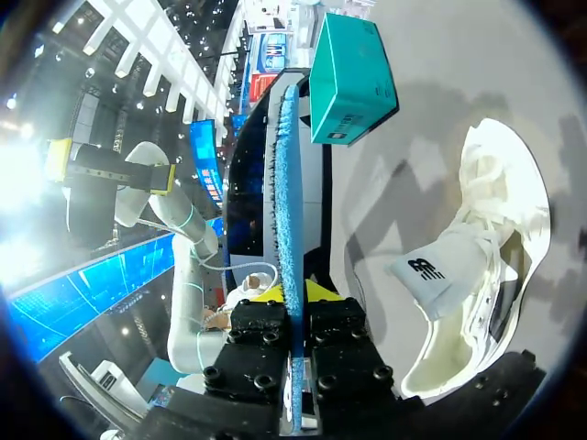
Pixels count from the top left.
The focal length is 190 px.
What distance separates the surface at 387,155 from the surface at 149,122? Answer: Approx. 5.97 m.
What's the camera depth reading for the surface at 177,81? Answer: Approx. 4.32 m.
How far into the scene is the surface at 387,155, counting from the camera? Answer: Approx. 0.41 m.
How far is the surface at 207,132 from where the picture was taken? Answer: Approx. 5.72 m.
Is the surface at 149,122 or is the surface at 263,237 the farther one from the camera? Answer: The surface at 149,122.
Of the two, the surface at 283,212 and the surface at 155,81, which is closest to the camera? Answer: The surface at 283,212.
